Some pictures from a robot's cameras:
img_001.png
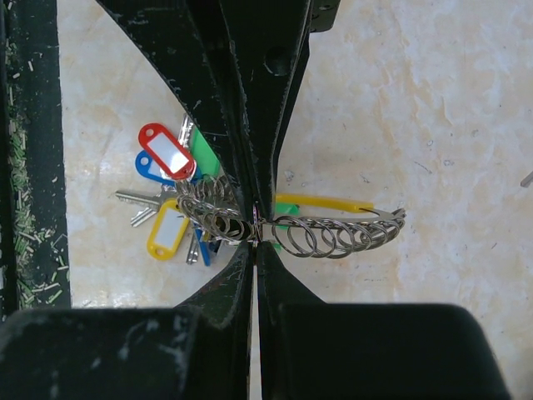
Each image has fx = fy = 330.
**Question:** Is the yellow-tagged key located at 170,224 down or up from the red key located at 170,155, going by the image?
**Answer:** down

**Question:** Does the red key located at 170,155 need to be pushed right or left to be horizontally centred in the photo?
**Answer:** right

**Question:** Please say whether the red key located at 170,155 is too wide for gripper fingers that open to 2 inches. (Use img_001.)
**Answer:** no

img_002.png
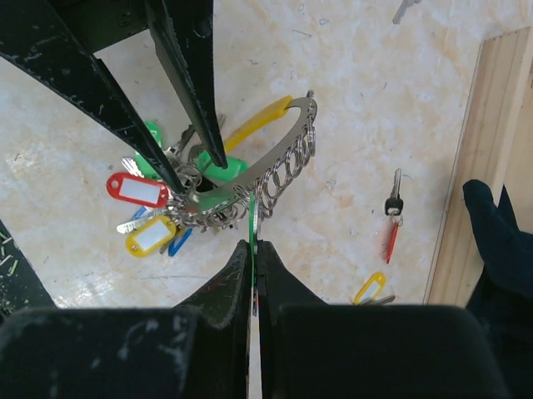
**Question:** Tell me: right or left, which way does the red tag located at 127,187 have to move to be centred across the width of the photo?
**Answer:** right

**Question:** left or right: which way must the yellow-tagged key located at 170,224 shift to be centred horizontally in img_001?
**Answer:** right

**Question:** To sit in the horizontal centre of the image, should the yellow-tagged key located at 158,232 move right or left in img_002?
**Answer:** right

